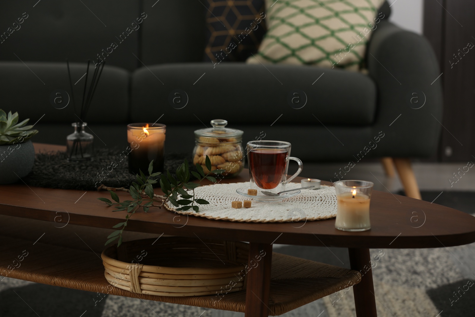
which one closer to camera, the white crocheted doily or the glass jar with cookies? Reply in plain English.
The white crocheted doily sits closer.
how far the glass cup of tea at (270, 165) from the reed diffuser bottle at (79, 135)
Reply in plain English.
About 0.64 meters.
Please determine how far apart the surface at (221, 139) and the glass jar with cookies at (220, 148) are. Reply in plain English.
Looks like 0.02 meters.
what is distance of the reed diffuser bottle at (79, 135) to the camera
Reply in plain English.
The camera is 1.90 meters from the reed diffuser bottle at (79, 135).
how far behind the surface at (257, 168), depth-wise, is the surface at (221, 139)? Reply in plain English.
Just about 0.24 meters.
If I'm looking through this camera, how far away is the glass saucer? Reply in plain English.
1.48 meters from the camera.
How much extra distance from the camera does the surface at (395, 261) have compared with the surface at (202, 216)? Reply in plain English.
That's about 0.84 meters.
